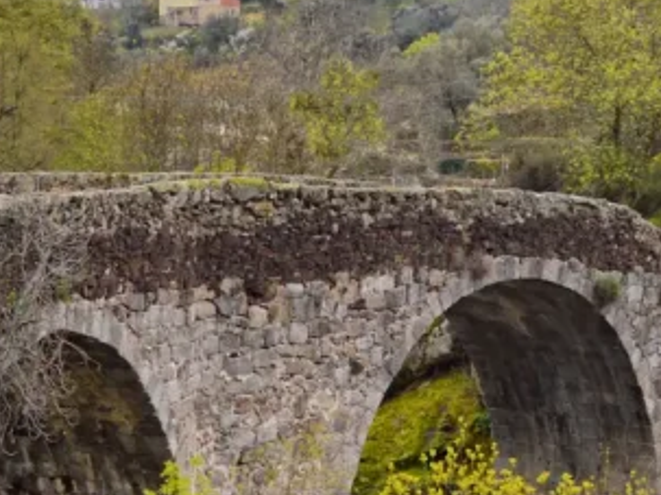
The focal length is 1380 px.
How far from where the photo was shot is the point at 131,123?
2598cm

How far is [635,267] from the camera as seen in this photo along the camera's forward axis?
61.5 feet

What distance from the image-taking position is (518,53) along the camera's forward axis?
32.2 metres

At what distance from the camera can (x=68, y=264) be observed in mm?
11340

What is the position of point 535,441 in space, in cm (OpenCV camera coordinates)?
(309, 293, 2076)

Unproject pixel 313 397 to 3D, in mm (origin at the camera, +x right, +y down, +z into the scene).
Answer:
(-182, 1560, 14281)

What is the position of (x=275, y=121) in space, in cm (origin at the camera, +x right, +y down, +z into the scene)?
(-107, -247, 2718)

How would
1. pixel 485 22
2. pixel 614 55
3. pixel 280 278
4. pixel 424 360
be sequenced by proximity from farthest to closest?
pixel 485 22 → pixel 614 55 → pixel 424 360 → pixel 280 278

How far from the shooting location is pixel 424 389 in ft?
80.5

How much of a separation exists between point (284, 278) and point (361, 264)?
117 cm

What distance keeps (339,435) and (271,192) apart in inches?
111

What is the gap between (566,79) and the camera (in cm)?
3052

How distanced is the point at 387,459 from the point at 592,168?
10444 millimetres

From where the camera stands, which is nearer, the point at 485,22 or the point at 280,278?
the point at 280,278

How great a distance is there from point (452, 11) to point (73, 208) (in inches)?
2743

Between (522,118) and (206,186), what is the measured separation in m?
23.1

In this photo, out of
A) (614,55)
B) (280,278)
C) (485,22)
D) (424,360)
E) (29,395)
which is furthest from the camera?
(485,22)

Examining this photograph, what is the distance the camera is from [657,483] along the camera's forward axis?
1967 cm

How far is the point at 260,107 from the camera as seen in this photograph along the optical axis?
90.2ft

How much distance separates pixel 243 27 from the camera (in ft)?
245

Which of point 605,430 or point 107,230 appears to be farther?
point 605,430

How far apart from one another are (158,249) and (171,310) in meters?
0.60

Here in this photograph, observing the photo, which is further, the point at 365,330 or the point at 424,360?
the point at 424,360
